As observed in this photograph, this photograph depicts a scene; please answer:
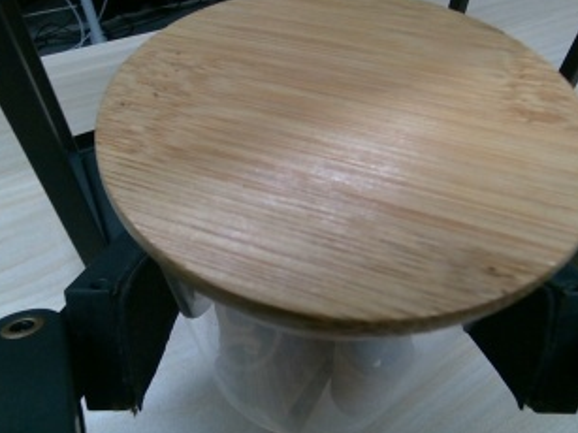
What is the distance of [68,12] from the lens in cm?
183.7

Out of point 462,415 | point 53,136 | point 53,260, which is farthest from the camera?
point 53,260

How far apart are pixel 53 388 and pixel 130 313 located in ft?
0.06

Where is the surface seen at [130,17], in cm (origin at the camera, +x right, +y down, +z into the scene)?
(-79.2, -99.4, 202.6)

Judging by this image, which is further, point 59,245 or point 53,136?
point 59,245

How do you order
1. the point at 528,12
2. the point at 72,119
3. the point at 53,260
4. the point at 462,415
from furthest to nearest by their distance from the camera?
1. the point at 528,12
2. the point at 72,119
3. the point at 53,260
4. the point at 462,415

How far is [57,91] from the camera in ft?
1.04

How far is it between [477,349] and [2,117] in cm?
33.9

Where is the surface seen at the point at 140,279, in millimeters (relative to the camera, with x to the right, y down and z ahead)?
(-26, 11, 71)

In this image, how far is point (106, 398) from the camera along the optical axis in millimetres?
69

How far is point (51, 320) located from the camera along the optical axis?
0.210ft

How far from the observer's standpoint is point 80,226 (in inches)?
5.86

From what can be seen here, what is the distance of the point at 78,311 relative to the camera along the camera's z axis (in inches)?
2.57

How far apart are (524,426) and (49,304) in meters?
0.20

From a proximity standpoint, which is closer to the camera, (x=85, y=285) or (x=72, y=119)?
(x=85, y=285)

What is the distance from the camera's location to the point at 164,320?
0.271ft

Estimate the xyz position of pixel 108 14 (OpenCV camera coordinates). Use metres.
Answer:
(-0.868, -0.970, 1.938)

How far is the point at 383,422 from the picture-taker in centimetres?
15.1

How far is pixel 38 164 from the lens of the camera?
12.7cm

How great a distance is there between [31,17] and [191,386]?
2.24 meters

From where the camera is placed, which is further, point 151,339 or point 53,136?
point 53,136

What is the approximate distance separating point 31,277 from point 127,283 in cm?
16.1
